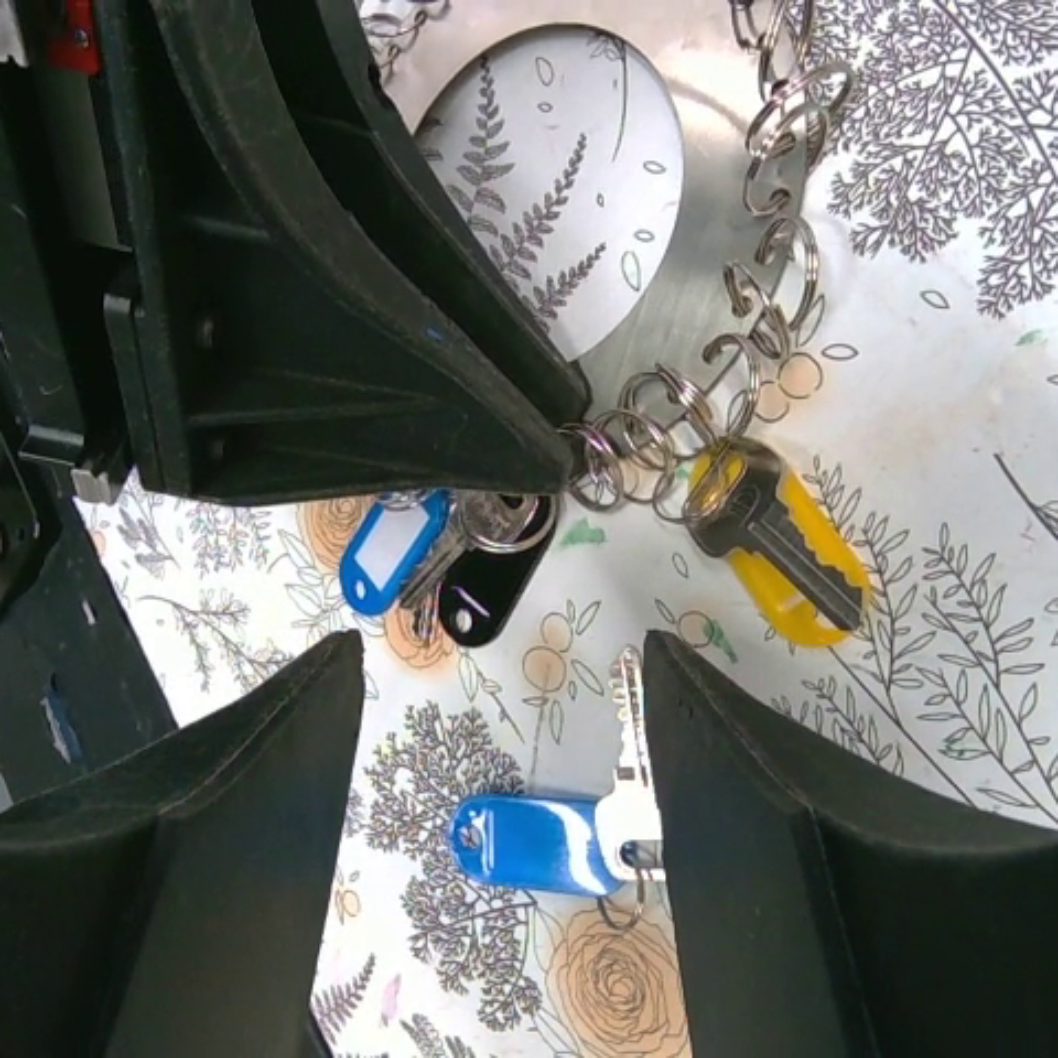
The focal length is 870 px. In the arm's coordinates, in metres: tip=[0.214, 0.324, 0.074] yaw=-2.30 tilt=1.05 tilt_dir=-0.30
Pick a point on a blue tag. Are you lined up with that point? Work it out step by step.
Blue tag: at (519, 843)
Going straight down, the gripper lands at: (656, 630)
Gap right in the picture ≈ -0.034 m
Gap up in the picture ≈ -0.053 m
Picture right, in the arm's axes = (cos(yaw), sin(yaw)) = (cos(-2.30), sin(-2.30)) = (-0.666, -0.746)
Picture up, in the arm's axes = (-sin(yaw), cos(yaw)) = (0.746, -0.666)
Move = gap right · picture right + gap up · picture up = -0.034 · (-0.666, -0.746) + (-0.053) · (0.746, -0.666) = (-0.017, 0.061) m
Goal = tip + move = (0.214, 0.324) + (-0.017, 0.061) = (0.197, 0.385) m
Distance to move = √((-0.017)² + 0.061²) = 0.063 m
Lined up (within 0.02 m)? 0.063 ≥ 0.02, so no
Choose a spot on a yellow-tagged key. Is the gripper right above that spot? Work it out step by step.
Yellow-tagged key: at (754, 516)
Going straight down, the gripper lands at: (656, 630)
Gap right in the picture ≈ 0.028 m
Gap up in the picture ≈ 0.024 m
Picture right, in the arm's axes = (cos(yaw), sin(yaw)) = (cos(-2.30), sin(-2.30)) = (-0.666, -0.746)
Picture up, in the arm's axes = (-sin(yaw), cos(yaw)) = (0.746, -0.666)
Move = gap right · picture right + gap up · picture up = 0.028 · (-0.666, -0.746) + 0.024 · (0.746, -0.666) = (-0.001, -0.037) m
Goal = tip + move = (0.214, 0.324) + (-0.001, -0.037) = (0.213, 0.287) m
Distance to move = √((-0.001)² + (-0.037)²) = 0.037 m
Lined up (within 0.02 m)? 0.037 ≥ 0.02, so no
